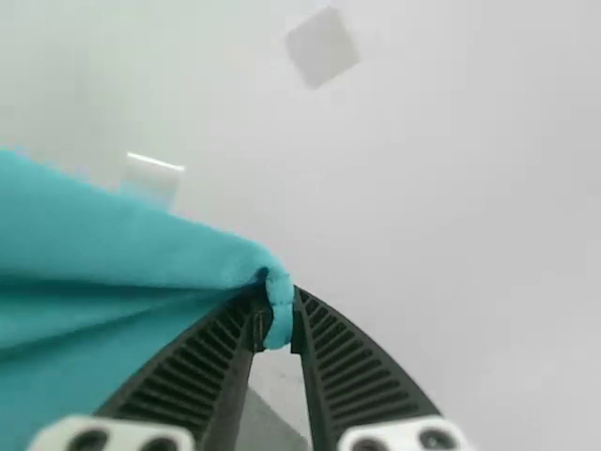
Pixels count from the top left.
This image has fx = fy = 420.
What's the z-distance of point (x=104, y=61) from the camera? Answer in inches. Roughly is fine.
~17 inches
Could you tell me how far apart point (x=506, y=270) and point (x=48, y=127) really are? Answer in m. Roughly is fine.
~0.55 metres
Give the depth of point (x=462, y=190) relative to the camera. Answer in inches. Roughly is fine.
~18 inches
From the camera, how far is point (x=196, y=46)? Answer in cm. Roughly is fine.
~42 centimetres
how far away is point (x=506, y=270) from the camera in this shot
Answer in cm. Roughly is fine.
~50 centimetres
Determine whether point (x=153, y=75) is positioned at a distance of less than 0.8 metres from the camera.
yes
